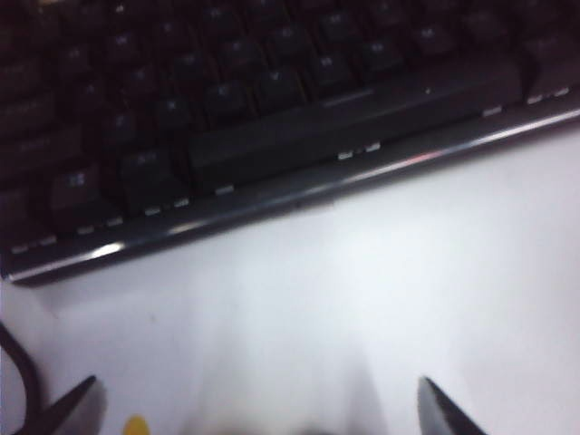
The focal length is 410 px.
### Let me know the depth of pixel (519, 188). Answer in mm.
~157 mm

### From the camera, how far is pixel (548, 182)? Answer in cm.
~15.7 cm

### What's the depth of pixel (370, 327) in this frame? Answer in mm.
~137 mm

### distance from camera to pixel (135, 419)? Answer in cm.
~13.0 cm

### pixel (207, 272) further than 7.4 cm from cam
Yes

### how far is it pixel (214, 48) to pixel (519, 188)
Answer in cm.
~12.5 cm

